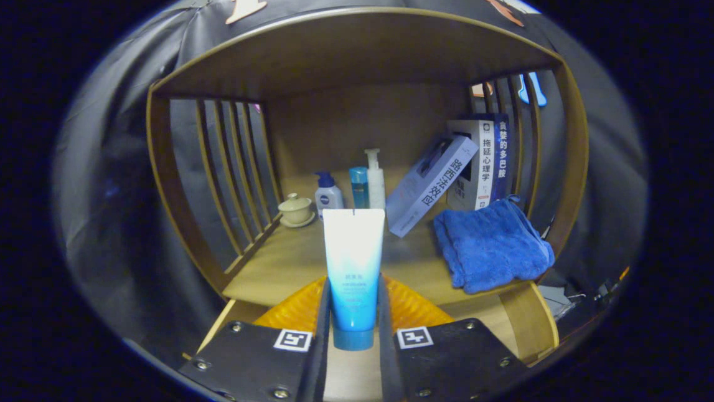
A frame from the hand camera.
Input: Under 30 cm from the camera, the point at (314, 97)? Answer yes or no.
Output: No.
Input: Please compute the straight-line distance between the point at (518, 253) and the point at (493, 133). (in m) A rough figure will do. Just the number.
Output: 0.24
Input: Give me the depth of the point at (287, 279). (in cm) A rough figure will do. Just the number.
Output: 31
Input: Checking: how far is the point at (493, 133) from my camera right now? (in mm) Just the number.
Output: 292
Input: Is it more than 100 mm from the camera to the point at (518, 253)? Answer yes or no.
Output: Yes.
